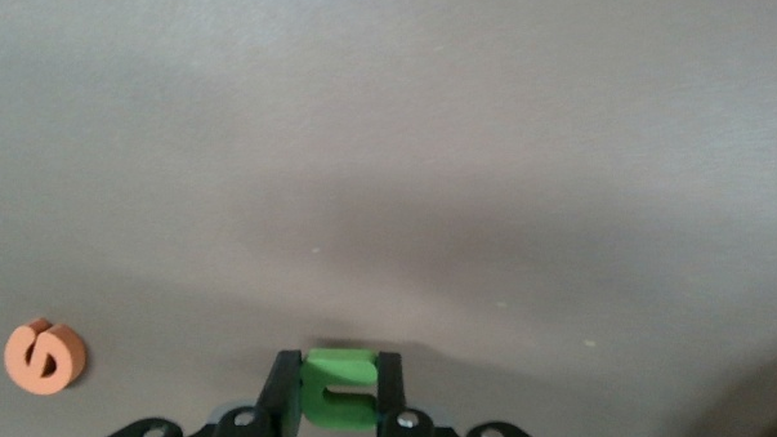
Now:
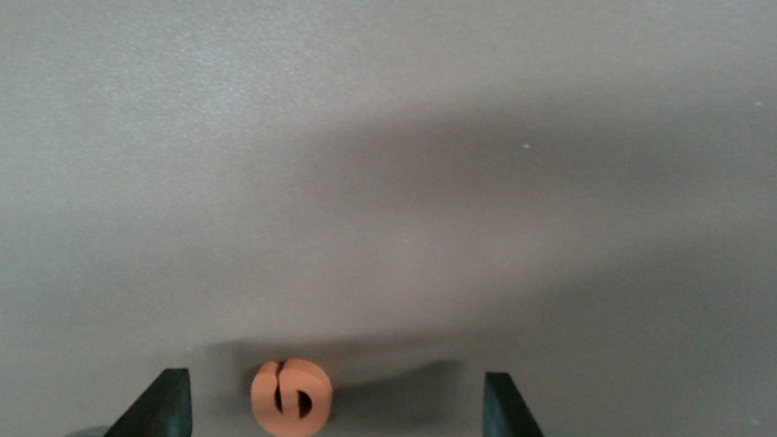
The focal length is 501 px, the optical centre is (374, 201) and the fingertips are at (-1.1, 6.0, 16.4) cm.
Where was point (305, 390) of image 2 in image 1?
[53, 354]
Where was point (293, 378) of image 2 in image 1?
[48, 342]
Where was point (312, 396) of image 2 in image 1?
[58, 360]
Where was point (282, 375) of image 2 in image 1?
[40, 336]
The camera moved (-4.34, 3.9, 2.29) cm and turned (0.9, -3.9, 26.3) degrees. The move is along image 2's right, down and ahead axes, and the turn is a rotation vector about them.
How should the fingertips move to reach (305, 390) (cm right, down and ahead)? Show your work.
Same point in image 1: (53, 354)
Lens distortion: small
Corrected for the turn = (53, 354) rotated by (-0.9, 3.9, -26.3) degrees = (194, 473)
Parallax in x = 194 − 305 = -111 px
Pixels from centre = 194 − 374 = -180 px
Depth = (focal length × move right − pixels from centre × move ahead) ÷ parallax = (501 × (-4.34) − (-180) × 2.29) ÷ (-111) = (-2174.34 − (-412.2)) ÷ (-111) = -1762.14 ÷ (-111) = 15.9 cm
Right of the camera = (x − centre x) × depth ÷ focal length = (305 − 374) × 15.9 ÷ 501 = -2.2 cm
Down from the camera = (y − centre y) × depth ÷ focal length = (390 − 201) × 15.9 ÷ 501 = 6.0 cm
Offset = (right, down, depth) − fingertips = (-2.2, 6.0, 15.9) − (-1.1, 6.0, 16.4) = (-1.1, 0.0, -0.5) cm
Between the fingers? yes
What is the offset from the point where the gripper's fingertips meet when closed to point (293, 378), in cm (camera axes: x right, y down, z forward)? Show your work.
Same point in image 1: (48, 342)
Lens distortion: small
Corrected for the turn = (48, 342) rotated by (-0.9, 3.9, -26.3) degrees = (185, 464)
Parallax in x = 185 − 293 = -108 px
Pixels from centre = 185 − 374 = -189 px
Depth = (focal length × move right − pixels from centre × move ahead) ÷ parallax = (501 × (-4.34) − (-189) × 2.29) ÷ (-108) = (-2174.34 − (-432.81)) ÷ (-108) = -1741.53 ÷ (-108) = 16.1 cm
Right of the camera = (x − centre x) × depth ÷ focal length = (293 − 374) × 16.1 ÷ 501 = -2.6 cm
Down from the camera = (y − centre y) × depth ÷ focal length = (378 − 201) × 16.1 ÷ 501 = 5.7 cm
Offset = (right, down, depth) − fingertips = (-2.6, 5.7, 16.1) − (-1.1, 6.0, 16.4) = (-1.5, -0.3, -0.3) cm
Between the fingers? yes
